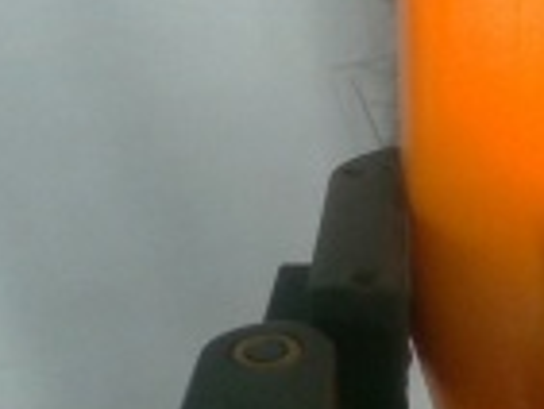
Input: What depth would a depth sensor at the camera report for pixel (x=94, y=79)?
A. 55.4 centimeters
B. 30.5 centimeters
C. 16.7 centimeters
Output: C.
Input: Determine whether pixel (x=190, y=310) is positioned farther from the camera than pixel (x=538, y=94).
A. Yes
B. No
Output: A.
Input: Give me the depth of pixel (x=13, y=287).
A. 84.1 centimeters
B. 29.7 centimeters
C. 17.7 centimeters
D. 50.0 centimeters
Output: C.
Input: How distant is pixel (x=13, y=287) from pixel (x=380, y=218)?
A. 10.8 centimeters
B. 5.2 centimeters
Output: A.
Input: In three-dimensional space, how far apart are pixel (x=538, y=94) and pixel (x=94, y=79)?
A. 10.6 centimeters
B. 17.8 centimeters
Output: A.
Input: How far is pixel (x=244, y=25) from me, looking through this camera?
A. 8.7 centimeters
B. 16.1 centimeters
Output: B.
